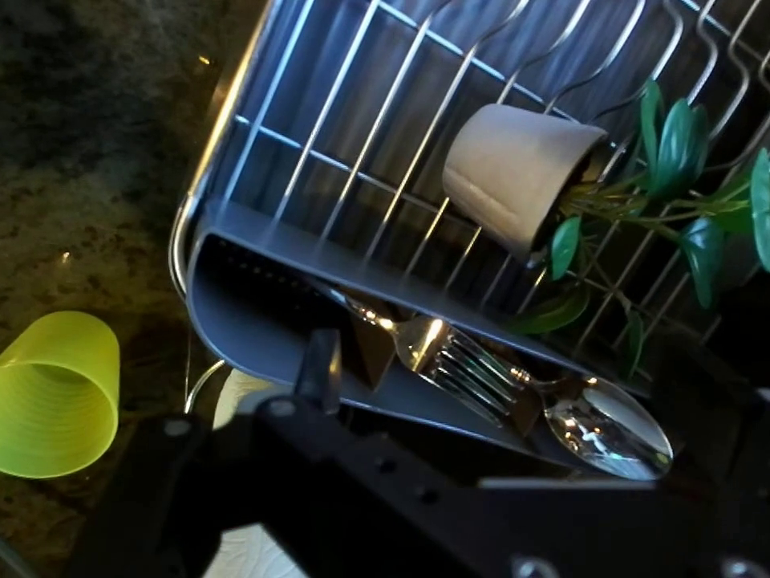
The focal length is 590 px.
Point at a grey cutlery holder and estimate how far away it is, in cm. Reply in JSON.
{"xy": [268, 241], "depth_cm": 25.9}
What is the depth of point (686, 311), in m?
0.390
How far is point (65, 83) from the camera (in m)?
0.328
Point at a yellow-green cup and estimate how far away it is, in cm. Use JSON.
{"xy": [48, 392], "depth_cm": 36.9}
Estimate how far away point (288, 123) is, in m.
0.328
